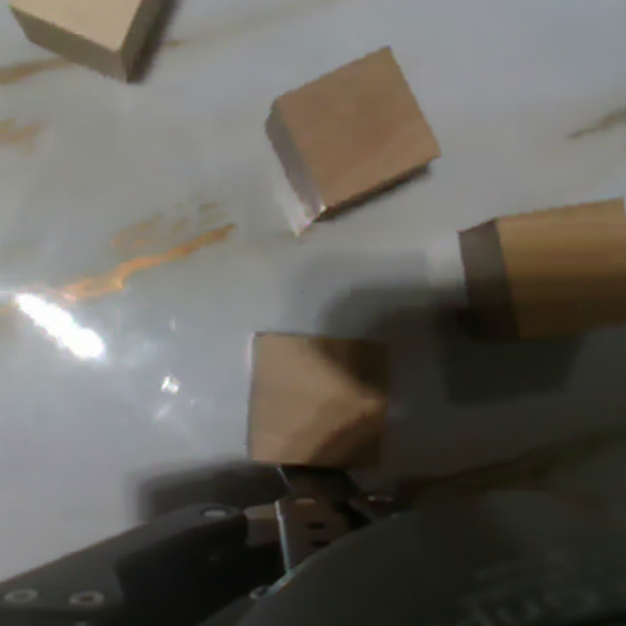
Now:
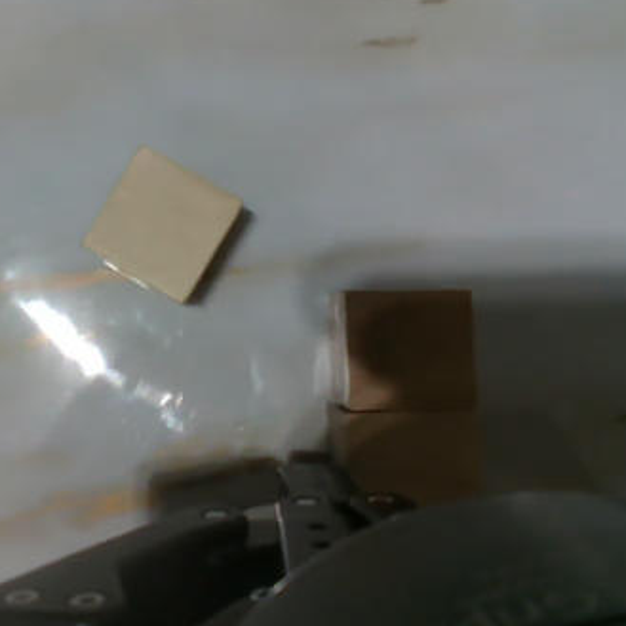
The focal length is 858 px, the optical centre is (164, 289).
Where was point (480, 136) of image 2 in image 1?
out of view
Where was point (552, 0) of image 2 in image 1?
out of view
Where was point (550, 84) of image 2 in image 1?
out of view
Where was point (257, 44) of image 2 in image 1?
out of view
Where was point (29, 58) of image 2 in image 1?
out of view
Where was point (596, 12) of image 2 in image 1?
out of view
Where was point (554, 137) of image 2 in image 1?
out of view
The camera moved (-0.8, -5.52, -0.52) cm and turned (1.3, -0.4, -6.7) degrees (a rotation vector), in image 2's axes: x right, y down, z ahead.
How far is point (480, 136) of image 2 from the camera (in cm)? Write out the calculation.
Match in image 1: out of view, so can't triangulate
Depth by eye ≈ 23.7 cm
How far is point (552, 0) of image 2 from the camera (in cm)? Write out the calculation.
Match in image 1: out of view, so can't triangulate
Depth by eye ≈ 23.8 cm
